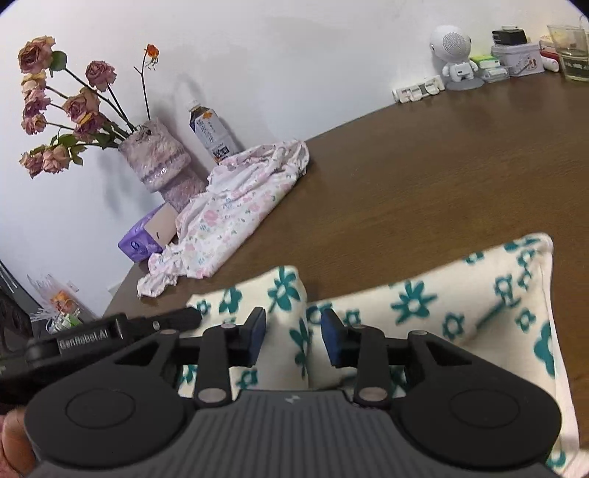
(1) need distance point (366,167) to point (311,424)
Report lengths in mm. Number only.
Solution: 338
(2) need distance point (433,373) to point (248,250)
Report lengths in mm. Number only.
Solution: 296
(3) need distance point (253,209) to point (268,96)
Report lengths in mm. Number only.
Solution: 313
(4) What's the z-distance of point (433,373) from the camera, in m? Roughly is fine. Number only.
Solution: 0.06
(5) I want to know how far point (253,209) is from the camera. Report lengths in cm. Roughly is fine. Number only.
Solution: 37
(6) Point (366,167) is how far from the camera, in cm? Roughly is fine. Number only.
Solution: 34
